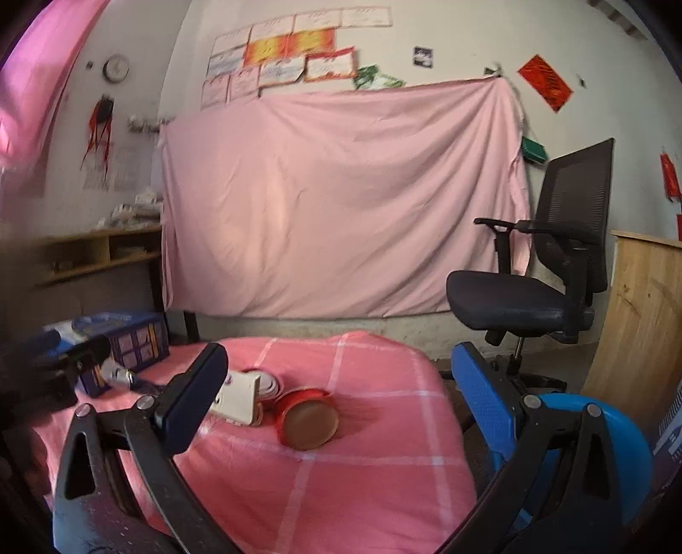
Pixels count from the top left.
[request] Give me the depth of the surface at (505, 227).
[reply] Approx. 35.2 inches.
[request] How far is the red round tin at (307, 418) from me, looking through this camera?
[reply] Approx. 7.3 inches.
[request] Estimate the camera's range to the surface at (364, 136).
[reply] Approx. 42.4 inches.
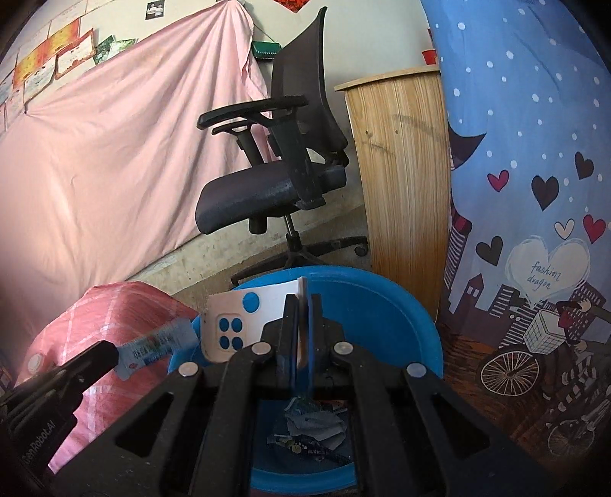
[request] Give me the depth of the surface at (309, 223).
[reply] Approx. 55.7 inches.
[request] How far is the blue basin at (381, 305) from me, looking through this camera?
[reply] Approx. 10.2 inches.
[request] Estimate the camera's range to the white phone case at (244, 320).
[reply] Approx. 5.4 inches.
